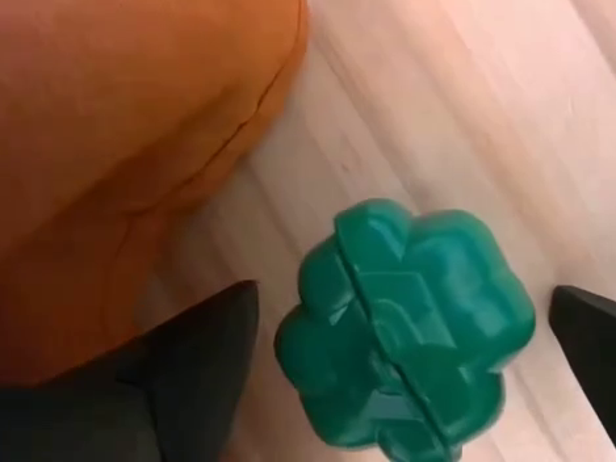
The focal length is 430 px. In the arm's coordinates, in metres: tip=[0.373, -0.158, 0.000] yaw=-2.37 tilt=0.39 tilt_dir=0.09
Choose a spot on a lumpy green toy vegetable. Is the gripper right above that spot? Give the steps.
Lumpy green toy vegetable: at (399, 332)
Going straight down, the gripper lands at: (409, 302)
Error right in the picture ≈ 0.007 m (as if seen from straight overhead; perspective puts the point's pixel left of the landing spot)
Error up in the picture ≈ 0.006 m (as if seen from straight overhead; perspective puts the point's pixel below the landing spot)
Picture right, in the arm's axes = (cos(yaw), sin(yaw)) = (cos(-2.37), sin(-2.37)) = (-0.717, -0.697)
Picture up, in the arm's axes = (-sin(yaw), cos(yaw)) = (0.697, -0.717)
Move = error right × picture right + error up × picture up = 0.007 × (-0.717, -0.697) + 0.006 × (0.697, -0.717) = (-0.001, -0.009) m
New position = tip + move = (0.373, -0.158) + (-0.001, -0.009) = (0.372, -0.167) m
Distance to move = √((-0.001)² + (-0.009)²) = 0.009 m
Lined up (within 0.02 m)? 0.009 < 0.02, so yes
